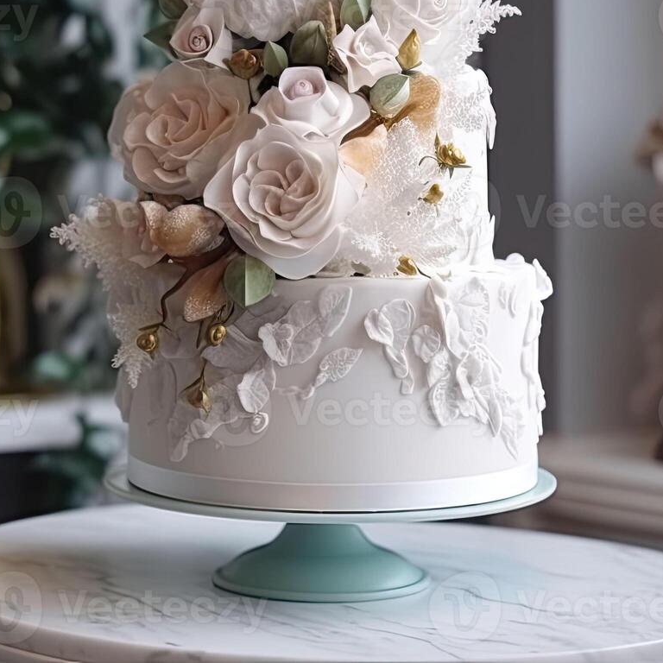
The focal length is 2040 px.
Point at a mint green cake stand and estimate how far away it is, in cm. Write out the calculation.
Location: (322, 546)
Edge pixels: (109, 489), (551, 493)
Span in the image = sqrt((551 - 109)^2 + (493 - 489)^2) = 442 px
True span ≈ 27.2 cm
Depth = focal length * true span / span in the image = 2040 * 27.2 / 442 = 125.5 cm
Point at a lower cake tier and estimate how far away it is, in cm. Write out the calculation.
Location: (352, 397)
Edge pixels: (132, 435), (535, 366)
Span in the image = sqrt((535 - 132)^2 + (435 - 366)^2) = 409 px
True span ≈ 23.9 cm
Depth = focal length * true span / span in the image = 2040 * 23.9 / 409 = 119.2 cm
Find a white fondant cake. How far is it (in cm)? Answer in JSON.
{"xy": [319, 228], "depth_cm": 114.8}
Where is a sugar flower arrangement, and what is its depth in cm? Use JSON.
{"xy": [298, 117], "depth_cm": 116.0}
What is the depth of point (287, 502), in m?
1.18
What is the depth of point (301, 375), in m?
1.19
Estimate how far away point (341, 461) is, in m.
1.18
